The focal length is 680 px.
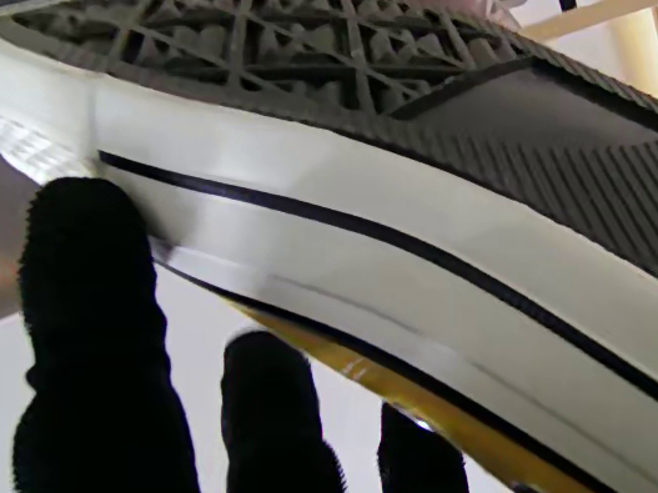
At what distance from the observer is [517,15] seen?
0.735 meters

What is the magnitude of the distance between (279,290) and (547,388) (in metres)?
0.038

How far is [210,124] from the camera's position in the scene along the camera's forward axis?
3.66 inches

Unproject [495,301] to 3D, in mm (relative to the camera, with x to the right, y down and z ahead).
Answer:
(20, 7, 79)

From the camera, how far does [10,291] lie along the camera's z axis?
488mm

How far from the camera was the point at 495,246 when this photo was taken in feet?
0.257

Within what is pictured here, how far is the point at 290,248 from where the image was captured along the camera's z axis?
9.1 cm

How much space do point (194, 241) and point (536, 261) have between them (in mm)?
49

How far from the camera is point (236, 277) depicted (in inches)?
3.88

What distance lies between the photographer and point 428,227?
0.082 metres

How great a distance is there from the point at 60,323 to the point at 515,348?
0.055m

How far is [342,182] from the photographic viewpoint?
0.086m

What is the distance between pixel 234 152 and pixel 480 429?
48mm

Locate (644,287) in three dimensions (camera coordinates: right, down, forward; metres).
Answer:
(0.034, 0.004, 0.070)

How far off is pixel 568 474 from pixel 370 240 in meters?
0.038

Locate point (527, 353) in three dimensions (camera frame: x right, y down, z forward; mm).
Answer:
(24, 13, 78)

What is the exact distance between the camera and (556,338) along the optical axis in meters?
0.075
